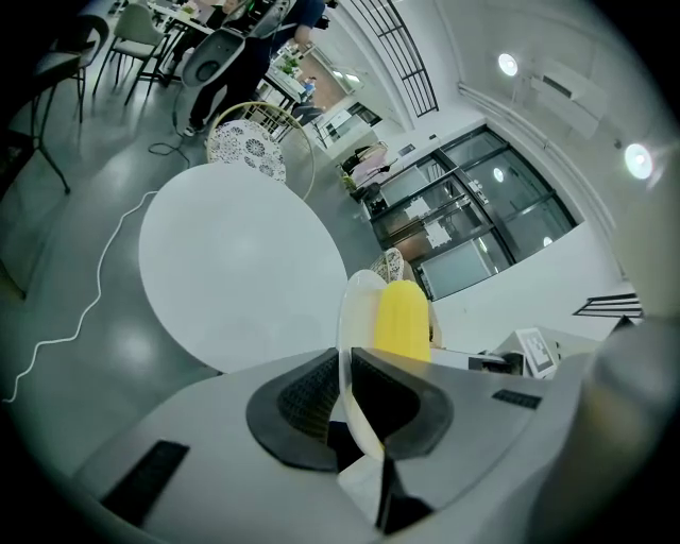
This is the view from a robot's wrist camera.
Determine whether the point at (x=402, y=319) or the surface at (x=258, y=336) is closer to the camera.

point at (x=402, y=319)

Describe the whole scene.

A fisheye view from a gripper shows its dark-tipped jaws closed on a thin white dish, with a yellow object beside it. Beyond them are a round white table, chairs and a person in dark clothing on a grey floor. Dark-framed windows and bright ceiling lights are on the right.

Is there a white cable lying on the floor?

Yes, on the left side.

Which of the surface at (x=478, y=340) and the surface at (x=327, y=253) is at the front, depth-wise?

surface at (x=327, y=253)

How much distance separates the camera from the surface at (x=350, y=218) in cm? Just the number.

323

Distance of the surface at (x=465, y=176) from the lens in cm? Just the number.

306

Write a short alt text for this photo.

A gripper holds a white plate upright beside a round white table in a bright indoor room.

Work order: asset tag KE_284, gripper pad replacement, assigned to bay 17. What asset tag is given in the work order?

The asset tag in the work order is KE_284.

